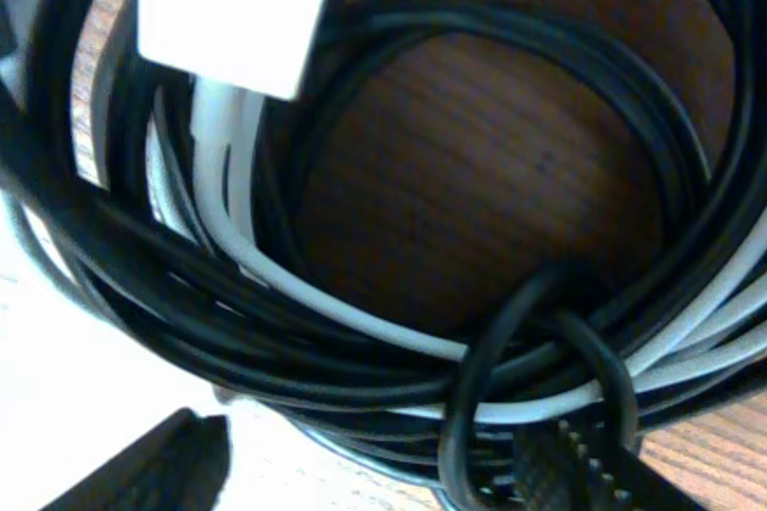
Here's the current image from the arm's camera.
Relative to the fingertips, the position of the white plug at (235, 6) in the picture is higher.
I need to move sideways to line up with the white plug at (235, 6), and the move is 1.3 cm left.
